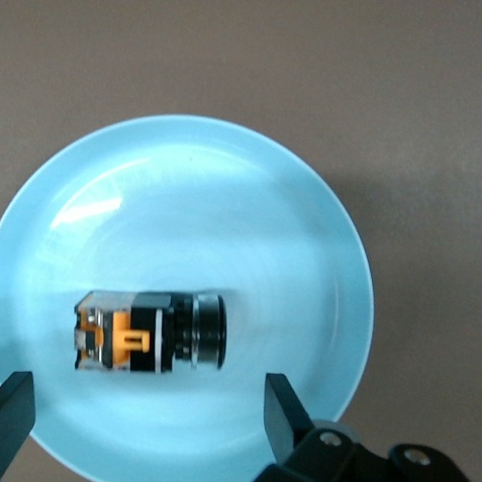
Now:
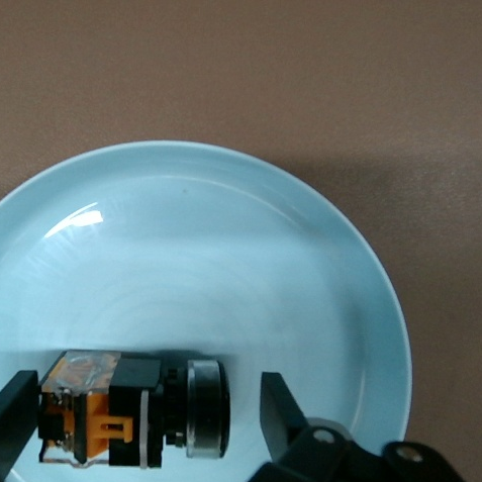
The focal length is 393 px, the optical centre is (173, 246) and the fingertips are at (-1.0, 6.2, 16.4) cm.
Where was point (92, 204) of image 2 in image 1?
[116, 169]
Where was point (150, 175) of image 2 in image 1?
[163, 146]
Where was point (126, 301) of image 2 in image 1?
[143, 250]
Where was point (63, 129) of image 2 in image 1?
[92, 109]
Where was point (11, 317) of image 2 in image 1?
[48, 263]
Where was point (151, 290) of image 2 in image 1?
[163, 241]
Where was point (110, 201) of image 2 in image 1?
[130, 168]
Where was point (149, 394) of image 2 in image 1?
[162, 314]
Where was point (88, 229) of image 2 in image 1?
[111, 192]
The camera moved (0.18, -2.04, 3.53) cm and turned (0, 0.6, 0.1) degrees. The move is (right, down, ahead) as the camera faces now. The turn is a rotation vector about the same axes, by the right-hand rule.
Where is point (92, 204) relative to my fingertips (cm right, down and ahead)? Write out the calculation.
In image 1: (116, 169)
Lens distortion: small
Without the rotation = (116, 169) rotated by (0, -0.6, -0.1) degrees = (112, 169)
Shift in y = 169 - 204 = -35 px
Pixels from centre = 169 - 246 = -77 px
Depth = (focal length * move down - pixels from centre * move ahead) / shift = (393 * (-2.04) - (-77) * 3.53) / (-35) = (-801.72 - (-271.81)) / (-35) = -529.91 / (-35) = 15.1 cm
Right of the camera = (x - centre x) * depth / focal length = (92 - 173) * 15.1 / 393 = -3.1 cm
Down from the camera = (y - centre y) * depth / focal length = (204 - 246) * 15.1 / 393 = -1.6 cm
Offset = (right, down, depth) - fingertips = (-3.1, -1.6, 15.1) - (-1.0, 6.2, 16.4) = (-2.1, -7.8, -1.3) cm
Would closing now pinch that exact spot? no
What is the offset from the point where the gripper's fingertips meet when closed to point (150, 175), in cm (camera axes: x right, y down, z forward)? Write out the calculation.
In image 1: (163, 146)
Lens distortion: small
Without the rotation = (163, 146) rotated by (0, -0.6, -0.1) degrees = (159, 146)
Shift in y = 146 - 175 = -29 px
Pixels from centre = 146 - 246 = -100 px
Depth = (focal length * move down - pixels from centre * move ahead) / shift = (393 * (-2.04) - (-100) * 3.53) / (-29) = (-801.72 - (-353)) / (-29) = -448.72 / (-29) = 15.5 cm
Right of the camera = (x - centre x) * depth / focal length = (150 - 173) * 15.5 / 393 = -0.9 cm
Down from the camera = (y - centre y) * depth / focal length = (175 - 246) * 15.5 / 393 = -2.8 cm
Offset = (right, down, depth) - fingertips = (-0.9, -2.8, 15.5) - (-1.0, 6.2, 16.4) = (0.1, -9.0, -0.9) cm
Would closing now pinch that exact spot? no
